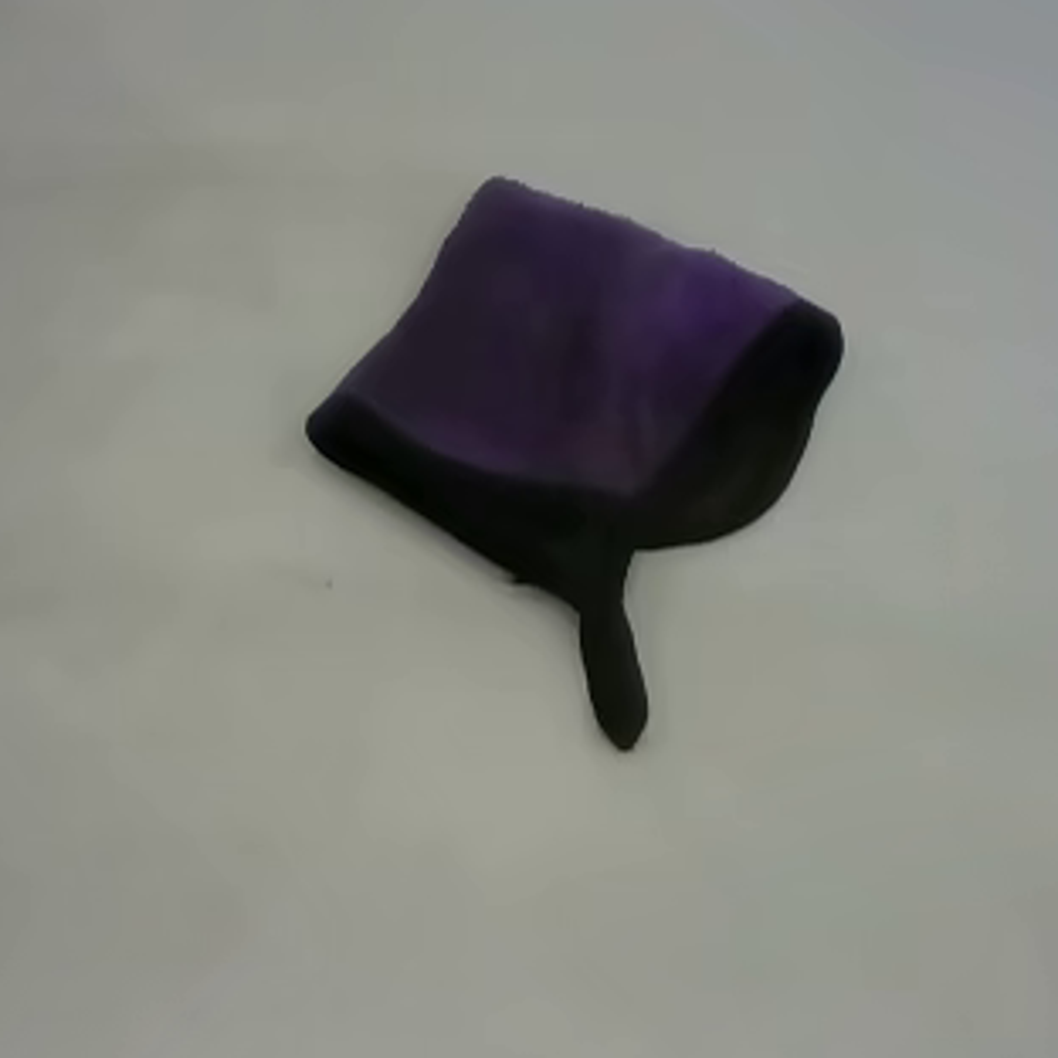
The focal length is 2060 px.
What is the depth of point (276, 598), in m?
0.551
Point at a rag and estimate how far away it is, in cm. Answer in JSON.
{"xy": [571, 388], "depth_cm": 57.6}
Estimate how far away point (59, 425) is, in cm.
57.8
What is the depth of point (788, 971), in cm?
50.3
